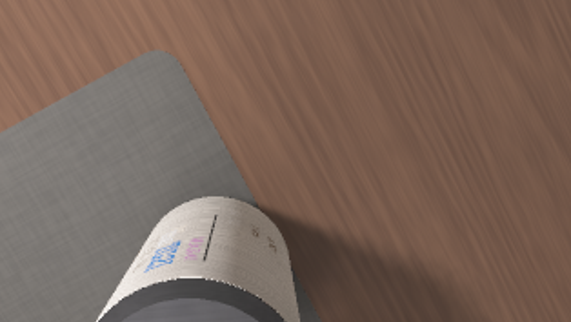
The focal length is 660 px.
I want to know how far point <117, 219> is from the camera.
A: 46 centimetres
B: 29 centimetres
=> B
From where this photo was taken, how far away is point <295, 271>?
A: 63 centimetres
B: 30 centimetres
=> B
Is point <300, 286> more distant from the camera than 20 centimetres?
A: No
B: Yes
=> B
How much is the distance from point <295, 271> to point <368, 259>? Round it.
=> 3 centimetres
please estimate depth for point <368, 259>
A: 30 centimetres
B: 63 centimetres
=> A
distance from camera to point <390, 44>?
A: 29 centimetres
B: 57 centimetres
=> A
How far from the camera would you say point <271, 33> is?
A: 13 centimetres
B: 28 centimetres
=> B
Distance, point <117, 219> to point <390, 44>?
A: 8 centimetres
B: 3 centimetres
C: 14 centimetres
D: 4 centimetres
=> C
